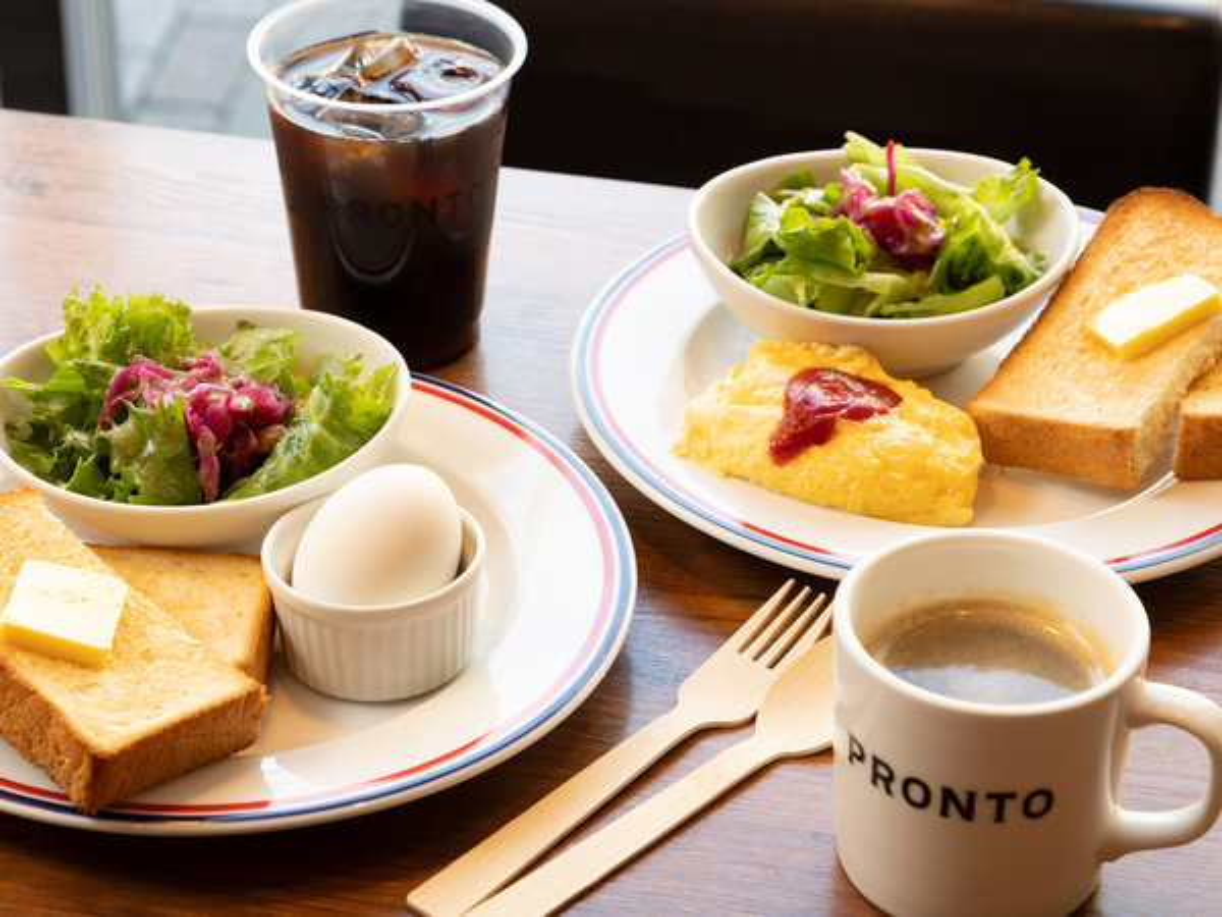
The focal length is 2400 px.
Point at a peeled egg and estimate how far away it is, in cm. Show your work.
Position in the image: (381, 538)
Opposite edges: (294, 579), (457, 504)
Size in pixels = sqrt((457 - 294)**2 + (579 - 504)**2) = 179 px
Real size ~ 4.8 cm
Depth = focal length * real size / size in pixels = 2400 * 4.8 / 179 = 64.4 cm
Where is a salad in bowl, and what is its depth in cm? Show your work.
Position in the image: (882, 247)
Opposite edges: (691, 243), (1074, 255)
Size in pixels = sqrt((1074 - 691)**2 + (255 - 243)**2) = 383 px
Real size ~ 12.5 cm
Depth = focal length * real size / size in pixels = 2400 * 12.5 / 383 = 78.3 cm
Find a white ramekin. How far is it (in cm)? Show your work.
Position in the image: (373, 630)
Opposite edges: (275, 612), (473, 638)
Size in pixels = sqrt((473 - 275)**2 + (638 - 612)**2) = 200 px
Real size ~ 5.3 cm
Depth = focal length * real size / size in pixels = 2400 * 5.3 / 200 = 63.6 cm
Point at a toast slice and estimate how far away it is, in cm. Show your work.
Position in the image: (206, 598)
Opposite edges: (90, 545), (269, 638)
Size in pixels = sqrt((269 - 90)**2 + (638 - 545)**2) = 202 px
Real size ~ 5.6 cm
Depth = focal length * real size / size in pixels = 2400 * 5.6 / 202 = 66.5 cm
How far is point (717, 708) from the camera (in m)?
0.65
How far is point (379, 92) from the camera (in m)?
0.76
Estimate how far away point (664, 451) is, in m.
0.74
